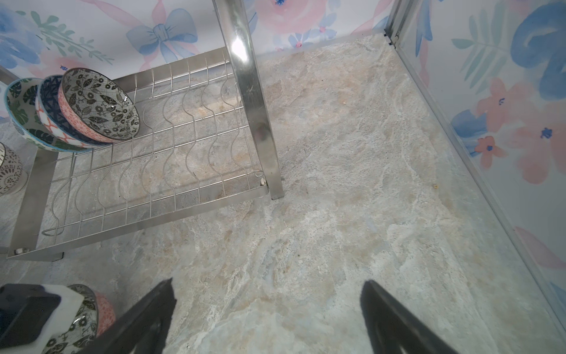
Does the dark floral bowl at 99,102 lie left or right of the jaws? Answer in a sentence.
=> To line up with the dark floral bowl at 99,102, the gripper must shift left.
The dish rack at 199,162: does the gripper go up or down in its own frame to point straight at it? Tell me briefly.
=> It's down in the gripper's frame.
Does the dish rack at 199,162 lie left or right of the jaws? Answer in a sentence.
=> To line up with the dish rack at 199,162, the gripper must shift left.
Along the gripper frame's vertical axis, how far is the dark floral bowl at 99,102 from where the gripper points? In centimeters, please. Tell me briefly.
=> Shift 3.8cm up.
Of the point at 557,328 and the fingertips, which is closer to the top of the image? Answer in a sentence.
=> The fingertips are nearer the top of the image than the point at 557,328.
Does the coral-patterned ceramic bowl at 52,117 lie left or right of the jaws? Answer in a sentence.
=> To line up with the coral-patterned ceramic bowl at 52,117, the gripper must shift left.
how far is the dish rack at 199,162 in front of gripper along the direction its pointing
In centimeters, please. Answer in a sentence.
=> The remaining forward travel before the fingers are even with the dish rack at 199,162 is 27.8cm.
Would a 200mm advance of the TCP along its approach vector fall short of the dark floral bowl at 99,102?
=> yep
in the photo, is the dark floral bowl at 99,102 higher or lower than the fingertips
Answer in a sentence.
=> In the photo, the dark floral bowl at 99,102 appears higher than the fingertips.
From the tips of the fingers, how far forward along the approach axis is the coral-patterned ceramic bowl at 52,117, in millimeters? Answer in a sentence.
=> Looking down the gripper's axis, the fingertips are behind the coral-patterned ceramic bowl at 52,117 by 233mm.
